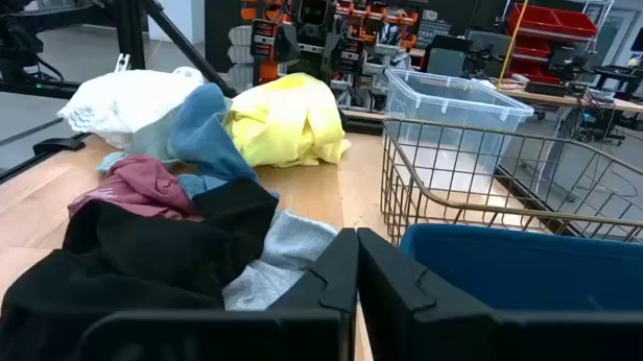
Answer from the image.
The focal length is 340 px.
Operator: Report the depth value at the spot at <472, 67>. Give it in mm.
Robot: 2645
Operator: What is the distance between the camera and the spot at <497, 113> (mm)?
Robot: 468
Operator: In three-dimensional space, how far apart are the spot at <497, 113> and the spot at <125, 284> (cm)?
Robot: 47.6
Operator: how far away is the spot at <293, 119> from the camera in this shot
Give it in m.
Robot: 0.465
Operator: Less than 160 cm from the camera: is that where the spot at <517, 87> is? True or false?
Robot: false
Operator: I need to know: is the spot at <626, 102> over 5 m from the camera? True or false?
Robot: false
